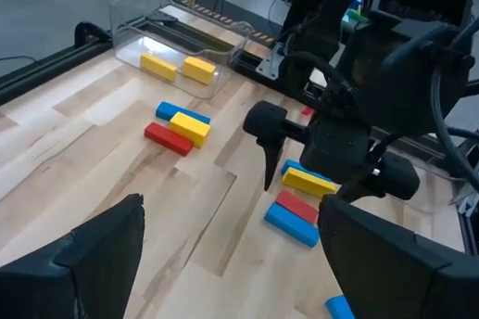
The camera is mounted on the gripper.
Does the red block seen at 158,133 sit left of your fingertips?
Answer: Yes.
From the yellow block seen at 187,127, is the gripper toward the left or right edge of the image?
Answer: Right.
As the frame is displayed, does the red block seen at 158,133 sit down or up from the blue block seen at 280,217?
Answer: Up.
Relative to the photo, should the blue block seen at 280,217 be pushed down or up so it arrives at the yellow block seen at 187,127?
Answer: Up.
